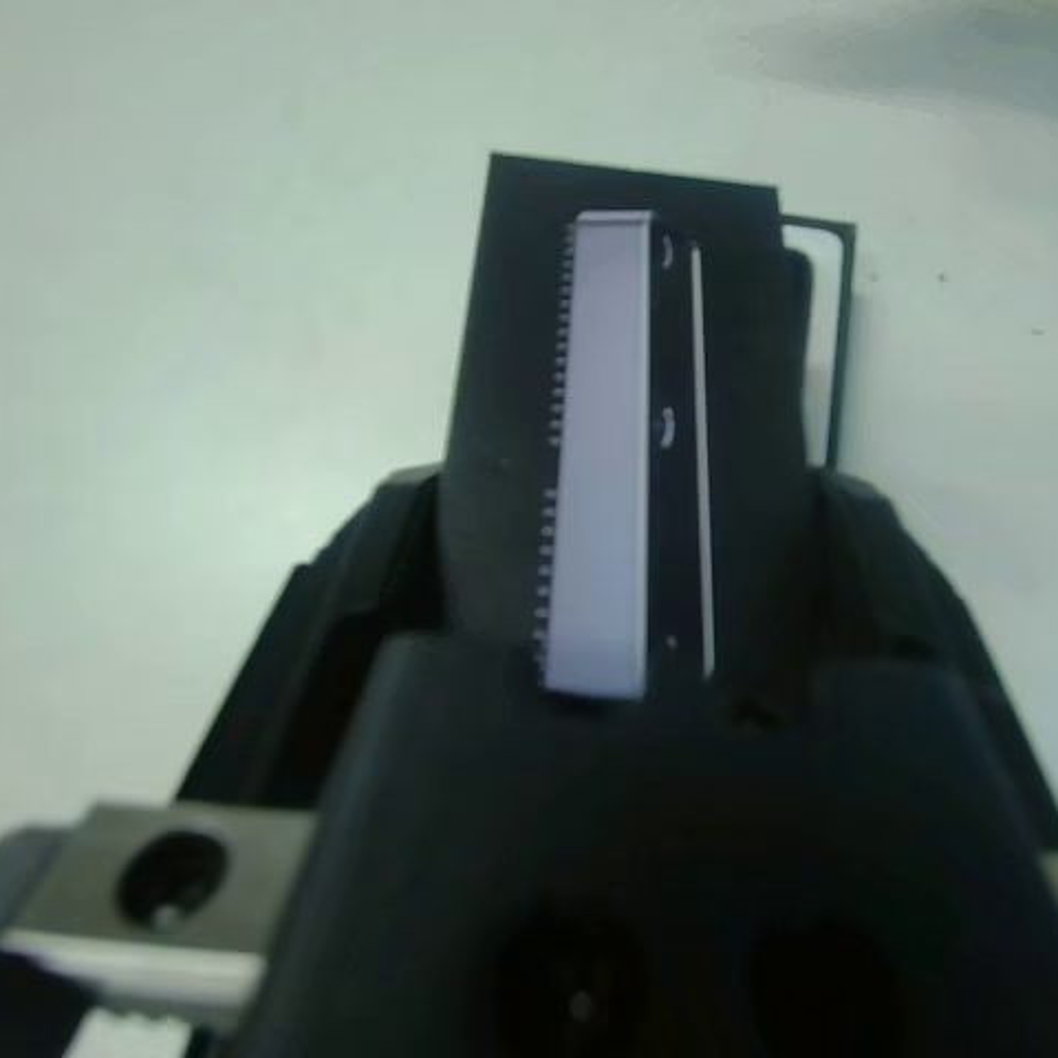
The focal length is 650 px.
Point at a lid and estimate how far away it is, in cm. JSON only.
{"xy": [629, 419], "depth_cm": 9.8}
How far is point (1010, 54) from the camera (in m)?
0.224
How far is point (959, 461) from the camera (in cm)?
17.5
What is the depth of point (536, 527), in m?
0.091
